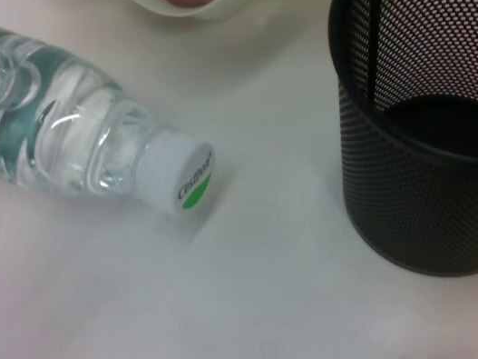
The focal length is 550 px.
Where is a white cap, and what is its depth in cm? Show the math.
Position in the image: (175, 167)
Edges: (161, 209), (186, 135)
Size in the image = sqrt((186 - 161)^2 + (209 - 135)^2) = 78 px
Real size: about 3.0 cm
Distance from the camera = focal length * real size / size in the image = 550 * 3.0 / 78 = 21.2 cm
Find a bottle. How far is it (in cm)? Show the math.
Position in the image: (61, 130)
Edges: (62, 193), (102, 73)
Size in the image = sqrt((102 - 62)^2 + (193 - 73)^2) = 126 px
Real size: about 5.2 cm
Distance from the camera = focal length * real size / size in the image = 550 * 5.2 / 126 = 22.7 cm
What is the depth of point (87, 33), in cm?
29.1
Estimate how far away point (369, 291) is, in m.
0.219
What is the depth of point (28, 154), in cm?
21.4
